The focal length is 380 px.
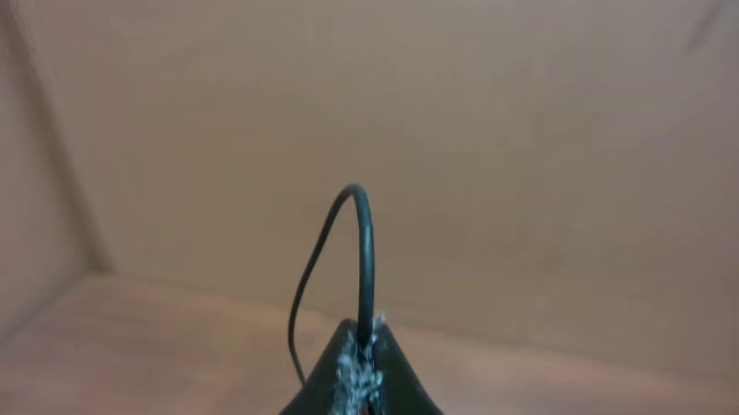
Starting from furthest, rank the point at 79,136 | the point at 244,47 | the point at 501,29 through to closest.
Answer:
the point at 79,136
the point at 244,47
the point at 501,29

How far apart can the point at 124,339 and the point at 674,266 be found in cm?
87.6

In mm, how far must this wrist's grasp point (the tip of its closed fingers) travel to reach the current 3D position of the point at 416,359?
609

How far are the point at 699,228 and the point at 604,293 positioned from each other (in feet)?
0.506

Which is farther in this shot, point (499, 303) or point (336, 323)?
point (336, 323)

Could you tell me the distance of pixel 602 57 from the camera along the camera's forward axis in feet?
1.278

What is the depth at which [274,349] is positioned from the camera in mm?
648

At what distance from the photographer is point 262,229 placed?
61.9 centimetres

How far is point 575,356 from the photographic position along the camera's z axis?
2.158 feet

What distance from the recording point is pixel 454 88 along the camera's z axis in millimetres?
437

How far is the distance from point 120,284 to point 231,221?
32.8 cm

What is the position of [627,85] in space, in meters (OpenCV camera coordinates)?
(0.277, -0.132, 0.401)

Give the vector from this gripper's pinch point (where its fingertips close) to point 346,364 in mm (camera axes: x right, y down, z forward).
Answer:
(-3, -5, -26)

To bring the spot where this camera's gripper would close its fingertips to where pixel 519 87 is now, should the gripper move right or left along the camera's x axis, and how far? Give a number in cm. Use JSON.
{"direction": "right", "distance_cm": 16.8}

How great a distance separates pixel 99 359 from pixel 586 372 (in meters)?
0.824

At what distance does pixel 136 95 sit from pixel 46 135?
200 mm

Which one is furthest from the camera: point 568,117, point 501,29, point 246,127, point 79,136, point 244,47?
point 79,136

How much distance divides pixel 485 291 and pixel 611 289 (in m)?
0.186

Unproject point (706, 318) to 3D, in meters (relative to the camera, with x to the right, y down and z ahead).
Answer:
(0.518, 0.171, 0.573)

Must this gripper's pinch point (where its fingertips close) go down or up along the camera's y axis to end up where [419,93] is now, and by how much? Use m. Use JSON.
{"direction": "up", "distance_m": 0.171}

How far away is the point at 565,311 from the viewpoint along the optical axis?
0.609 meters

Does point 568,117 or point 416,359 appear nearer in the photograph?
point 568,117

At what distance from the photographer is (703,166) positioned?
1.431 feet

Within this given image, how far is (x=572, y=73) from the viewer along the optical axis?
404mm

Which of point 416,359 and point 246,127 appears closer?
point 246,127

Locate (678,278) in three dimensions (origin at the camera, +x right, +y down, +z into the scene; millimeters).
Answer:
(446, 102, 537)

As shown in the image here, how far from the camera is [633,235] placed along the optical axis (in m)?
0.506
